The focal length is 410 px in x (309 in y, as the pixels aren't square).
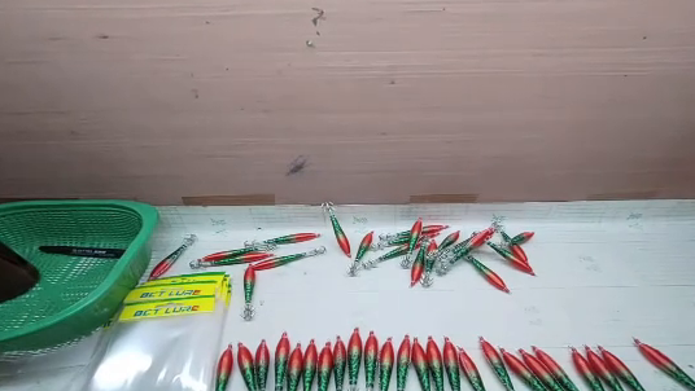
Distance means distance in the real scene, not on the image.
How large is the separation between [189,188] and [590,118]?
503mm

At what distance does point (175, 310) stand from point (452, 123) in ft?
1.37

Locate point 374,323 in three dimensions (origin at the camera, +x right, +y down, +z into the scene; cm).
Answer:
(3.0, 19.0, 43.5)

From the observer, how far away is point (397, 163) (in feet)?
1.67

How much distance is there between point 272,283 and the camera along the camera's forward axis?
50.9cm

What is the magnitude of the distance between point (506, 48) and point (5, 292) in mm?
688

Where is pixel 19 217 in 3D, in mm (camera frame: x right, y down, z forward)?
(-438, 43, 594)

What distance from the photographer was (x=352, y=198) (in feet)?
1.84

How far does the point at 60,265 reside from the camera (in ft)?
1.91

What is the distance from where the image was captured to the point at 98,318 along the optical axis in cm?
45.0

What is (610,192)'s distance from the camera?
52.8cm

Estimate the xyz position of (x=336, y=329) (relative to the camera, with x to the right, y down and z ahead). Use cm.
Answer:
(-1.2, 19.6, 43.0)

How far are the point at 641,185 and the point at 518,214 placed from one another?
163 mm

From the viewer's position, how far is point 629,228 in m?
0.55

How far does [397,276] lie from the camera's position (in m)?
0.50

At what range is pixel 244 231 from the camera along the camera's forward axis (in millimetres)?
610

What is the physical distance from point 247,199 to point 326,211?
0.353 ft
